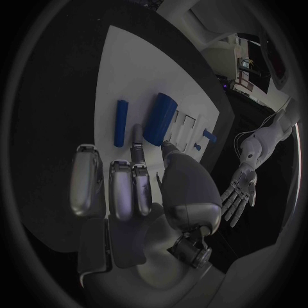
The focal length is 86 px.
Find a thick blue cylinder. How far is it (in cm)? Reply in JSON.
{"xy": [159, 119], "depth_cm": 11.3}
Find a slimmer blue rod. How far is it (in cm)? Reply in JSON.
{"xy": [120, 122], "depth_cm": 10.3}
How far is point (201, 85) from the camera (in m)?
0.160
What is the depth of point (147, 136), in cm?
12.2
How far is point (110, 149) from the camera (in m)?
0.120
